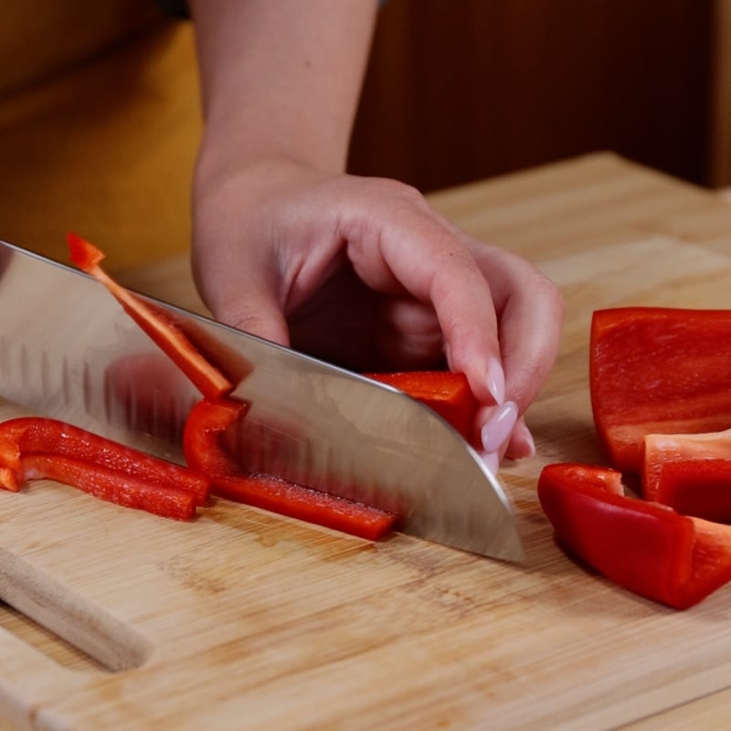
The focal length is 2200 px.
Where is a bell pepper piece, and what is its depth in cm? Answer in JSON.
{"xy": [265, 484], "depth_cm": 59.9}
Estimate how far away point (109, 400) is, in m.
0.632
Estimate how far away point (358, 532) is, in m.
0.579
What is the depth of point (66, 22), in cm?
81.6
